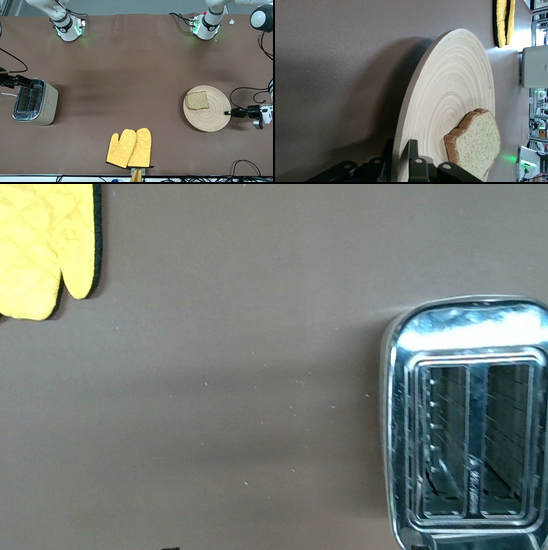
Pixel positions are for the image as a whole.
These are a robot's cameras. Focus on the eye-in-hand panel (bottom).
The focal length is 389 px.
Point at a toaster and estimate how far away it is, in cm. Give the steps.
Location: (475, 442)
Endpoints: (411, 312), (544, 547)
Size in pixels = sqrt((544 - 411)^2 + (547 - 312)^2) = 270 px
Physical size: about 24.9 cm
Depth = focal length * physical size / size in pixels = 389 * 24.9 / 270 = 35.9 cm
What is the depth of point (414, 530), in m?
0.366
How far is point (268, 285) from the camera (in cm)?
51.0
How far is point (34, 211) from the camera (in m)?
0.510
